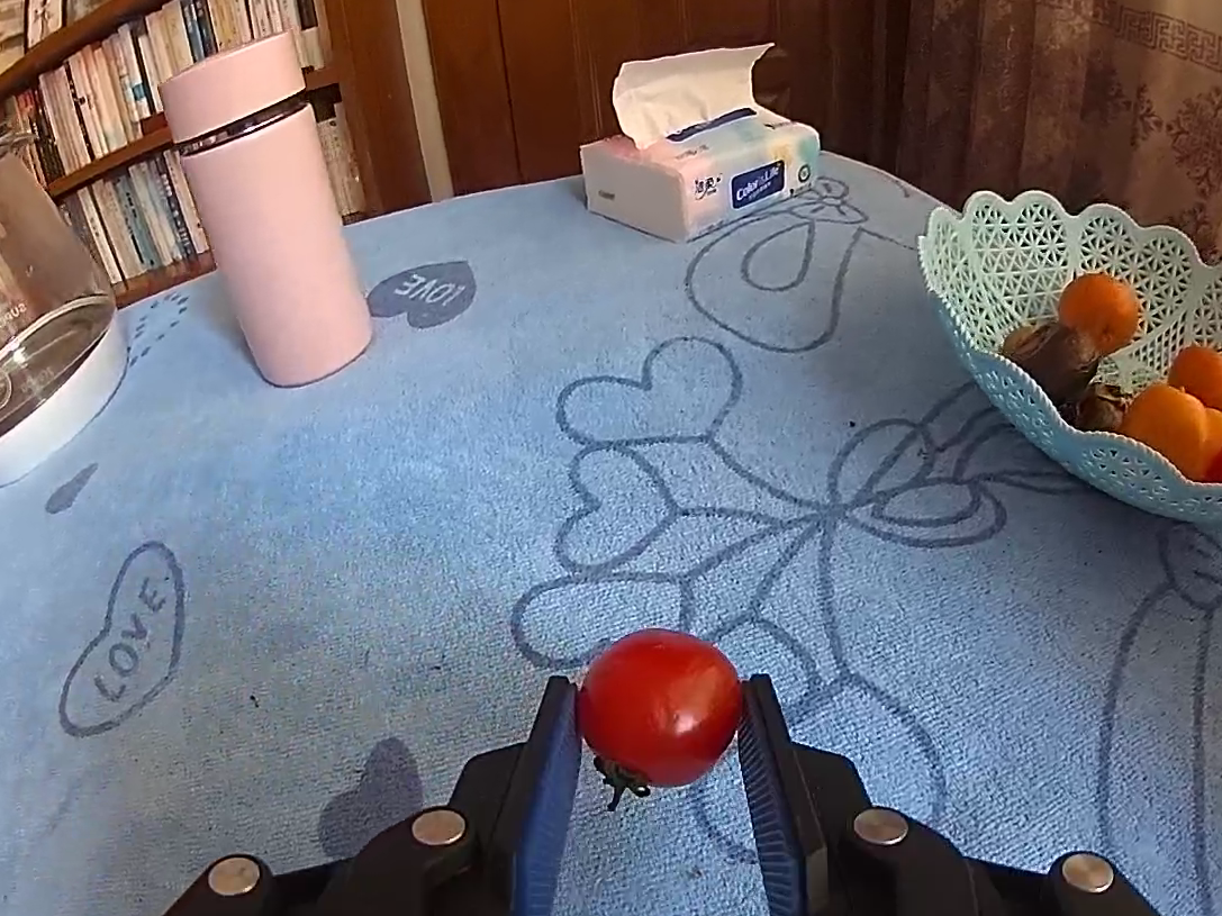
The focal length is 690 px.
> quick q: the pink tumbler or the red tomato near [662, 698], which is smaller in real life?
the red tomato
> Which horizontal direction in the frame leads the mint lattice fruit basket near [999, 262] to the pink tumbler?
left
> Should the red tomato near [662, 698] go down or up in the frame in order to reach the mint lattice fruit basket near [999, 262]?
up
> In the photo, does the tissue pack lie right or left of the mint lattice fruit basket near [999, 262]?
left
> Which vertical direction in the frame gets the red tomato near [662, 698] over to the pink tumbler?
up
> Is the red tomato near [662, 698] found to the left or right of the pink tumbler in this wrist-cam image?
right
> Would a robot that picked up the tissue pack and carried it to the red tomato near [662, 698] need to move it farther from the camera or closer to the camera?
closer
